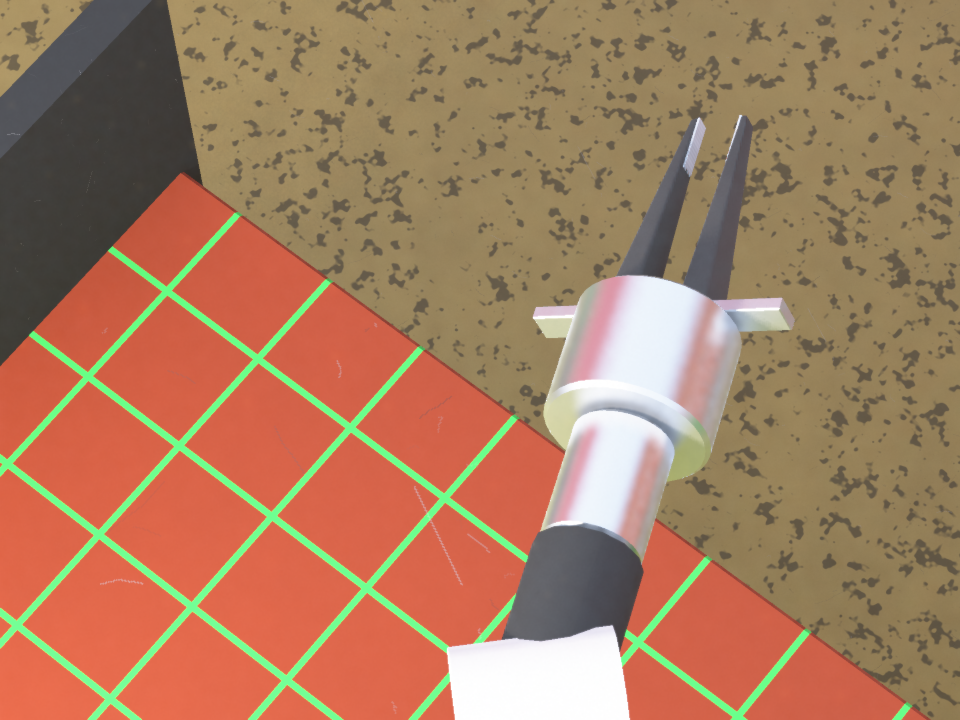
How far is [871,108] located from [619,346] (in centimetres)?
117.1

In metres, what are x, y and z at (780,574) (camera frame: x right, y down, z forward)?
(0.198, 0.141, 2.437)

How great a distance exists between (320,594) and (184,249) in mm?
187

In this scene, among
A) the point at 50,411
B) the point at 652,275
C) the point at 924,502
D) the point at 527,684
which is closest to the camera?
the point at 527,684

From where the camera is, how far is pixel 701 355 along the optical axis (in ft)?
4.741

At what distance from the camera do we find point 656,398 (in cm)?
142.8

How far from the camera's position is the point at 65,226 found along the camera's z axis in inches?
66.49

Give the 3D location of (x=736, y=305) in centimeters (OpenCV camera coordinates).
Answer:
(10.1, -2.2, 146.3)

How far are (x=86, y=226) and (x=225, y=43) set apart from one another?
2.994 feet

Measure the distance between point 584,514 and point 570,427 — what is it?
60 millimetres

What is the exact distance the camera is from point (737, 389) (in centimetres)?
249.1

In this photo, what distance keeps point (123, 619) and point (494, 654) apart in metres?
0.344

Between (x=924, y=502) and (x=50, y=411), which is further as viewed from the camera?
(x=924, y=502)

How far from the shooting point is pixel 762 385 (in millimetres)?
2492

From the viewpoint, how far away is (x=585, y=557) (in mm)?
1399

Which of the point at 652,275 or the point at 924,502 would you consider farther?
the point at 924,502

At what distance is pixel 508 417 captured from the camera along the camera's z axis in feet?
5.606

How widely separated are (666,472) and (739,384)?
41.64 inches

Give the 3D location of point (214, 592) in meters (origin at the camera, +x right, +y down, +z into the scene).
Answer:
(-0.120, 0.105, 1.676)

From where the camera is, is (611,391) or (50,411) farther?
(50,411)

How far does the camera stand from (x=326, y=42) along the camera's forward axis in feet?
8.549

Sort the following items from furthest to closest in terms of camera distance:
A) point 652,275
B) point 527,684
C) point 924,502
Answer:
point 924,502 → point 652,275 → point 527,684

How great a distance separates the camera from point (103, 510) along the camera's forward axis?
169.4 centimetres
